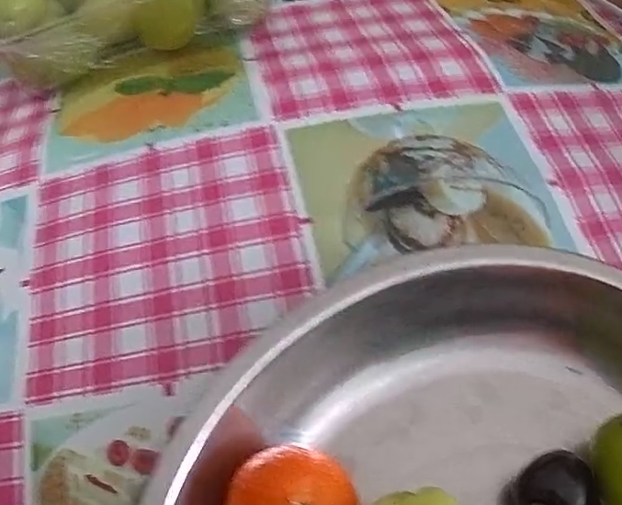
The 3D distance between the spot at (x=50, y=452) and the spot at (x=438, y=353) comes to 14.9 centimeters.
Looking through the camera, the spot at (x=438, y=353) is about 19.5 centimeters away.
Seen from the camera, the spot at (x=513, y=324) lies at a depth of 19.5 centimeters.
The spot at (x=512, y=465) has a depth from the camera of 17.7 centimeters.
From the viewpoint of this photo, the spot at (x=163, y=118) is 28.2 centimeters away.
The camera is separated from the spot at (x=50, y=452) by 18.6 centimeters.
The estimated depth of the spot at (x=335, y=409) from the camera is 18.6 centimeters.
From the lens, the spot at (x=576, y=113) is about 27.6 centimeters away.
